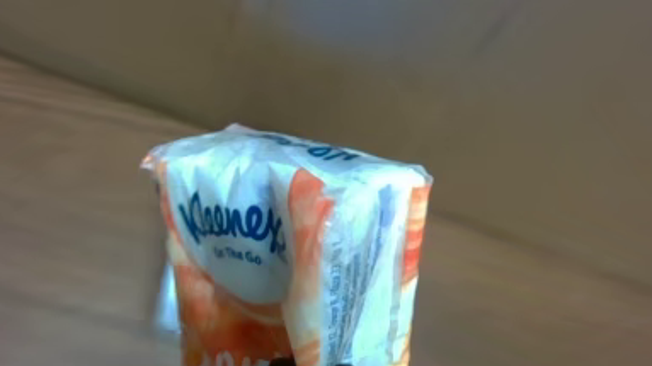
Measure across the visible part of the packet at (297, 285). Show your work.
True size: about 4.7 cm
Endpoints: (178, 300), (416, 271)
Size in pixels = sqrt((416 - 178)^2 + (300 - 271)^2) = 240 px
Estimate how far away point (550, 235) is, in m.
0.472
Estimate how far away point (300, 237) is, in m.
0.086
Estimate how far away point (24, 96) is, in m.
0.409
